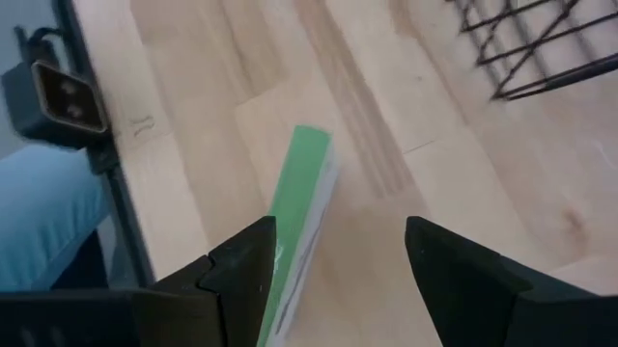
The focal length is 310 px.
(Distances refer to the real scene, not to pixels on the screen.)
the spot at (179, 187) / the spot at (105, 29) distance	14.8 cm
the spot at (103, 108) distance to camera	23.5 cm
camera distance the spot at (105, 29) minus the spot at (475, 166)	5.1 cm
the spot at (179, 187) range from camera	22.3 cm
the spot at (550, 164) camera range	19.1 cm
the spot at (424, 77) camera depth	20.8 cm
est. distance the spot at (475, 166) to the spot at (424, 77)	6.7 cm
range the spot at (550, 164) to the spot at (438, 236)	15.9 cm
